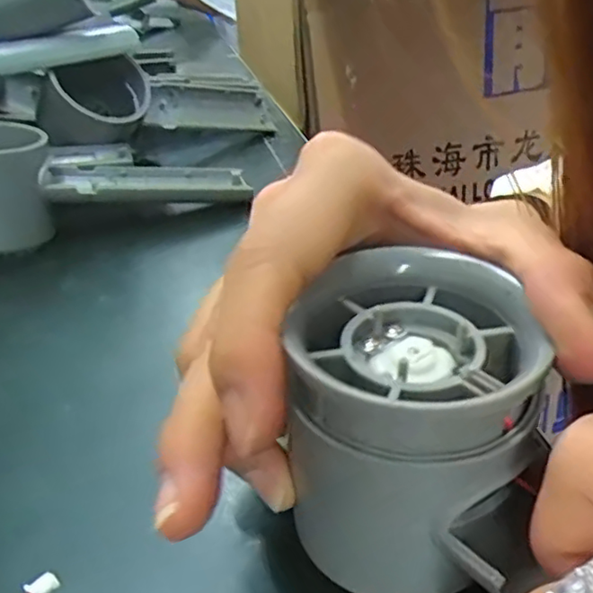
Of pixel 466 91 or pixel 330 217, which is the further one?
pixel 466 91

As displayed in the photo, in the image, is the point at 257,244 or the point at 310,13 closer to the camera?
the point at 257,244

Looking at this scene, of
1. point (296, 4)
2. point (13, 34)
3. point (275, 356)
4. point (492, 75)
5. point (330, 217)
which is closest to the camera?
point (275, 356)

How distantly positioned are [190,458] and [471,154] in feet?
1.504

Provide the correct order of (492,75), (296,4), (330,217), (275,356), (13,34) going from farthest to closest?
(492,75), (296,4), (13,34), (330,217), (275,356)

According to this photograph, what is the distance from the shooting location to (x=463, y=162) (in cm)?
52.3

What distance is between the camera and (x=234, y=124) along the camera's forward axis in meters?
0.468

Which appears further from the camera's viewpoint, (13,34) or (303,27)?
(303,27)

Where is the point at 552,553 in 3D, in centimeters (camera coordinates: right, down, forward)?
(4.4, 4.4, 10.1)

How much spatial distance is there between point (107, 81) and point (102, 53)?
19mm

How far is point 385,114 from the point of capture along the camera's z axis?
492 millimetres

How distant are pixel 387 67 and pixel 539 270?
0.385 metres

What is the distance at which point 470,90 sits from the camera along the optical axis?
49.2 centimetres

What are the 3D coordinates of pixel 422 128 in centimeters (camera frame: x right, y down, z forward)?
(10.2, -13.4, 50.3)

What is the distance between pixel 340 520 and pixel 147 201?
0.247 meters

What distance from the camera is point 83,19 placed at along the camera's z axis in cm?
37.6

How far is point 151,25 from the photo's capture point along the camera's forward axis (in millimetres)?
905

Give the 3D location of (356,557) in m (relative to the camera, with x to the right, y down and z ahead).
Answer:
(0.014, 0.060, 0.141)

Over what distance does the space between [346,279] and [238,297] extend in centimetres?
3.4

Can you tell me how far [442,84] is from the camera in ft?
1.619

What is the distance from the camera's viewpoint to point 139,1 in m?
0.814

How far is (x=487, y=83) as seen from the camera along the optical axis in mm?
485

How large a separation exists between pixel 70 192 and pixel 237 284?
0.774 ft
